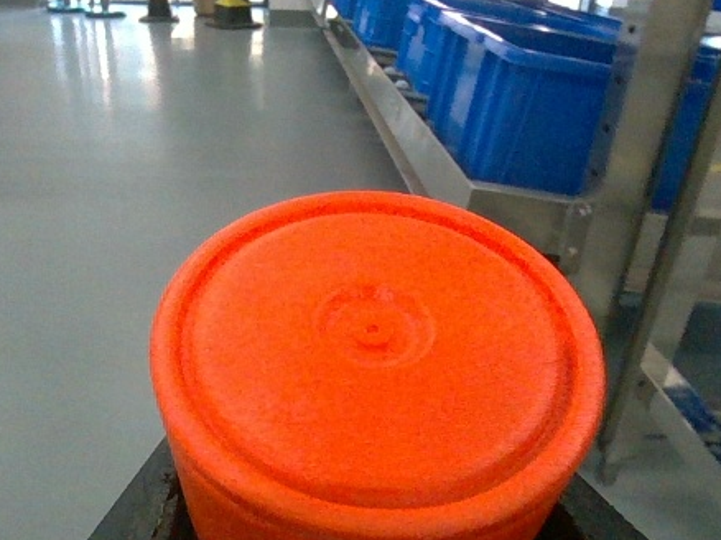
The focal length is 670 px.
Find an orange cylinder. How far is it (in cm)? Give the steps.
Location: (379, 369)
Endpoints: (186, 494), (602, 377)
Span in the image = sqrt((602 - 186)**2 + (494 - 377)**2) = 432 px
Physical span ~ 4.3 cm
Depth = focal length * physical span / span in the image = 670 * 4.3 / 432 = 6.7 cm
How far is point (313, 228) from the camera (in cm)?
7.5
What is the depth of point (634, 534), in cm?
7.6
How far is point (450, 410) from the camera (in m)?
0.06
